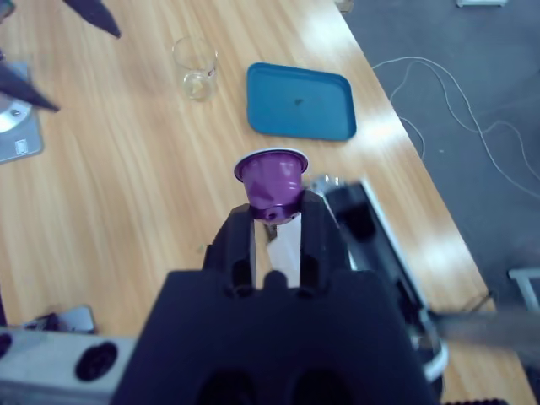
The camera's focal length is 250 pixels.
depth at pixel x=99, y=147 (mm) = 423
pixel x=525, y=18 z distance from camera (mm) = 2417
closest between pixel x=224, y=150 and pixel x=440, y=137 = pixel x=224, y=150
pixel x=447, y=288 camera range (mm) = 504
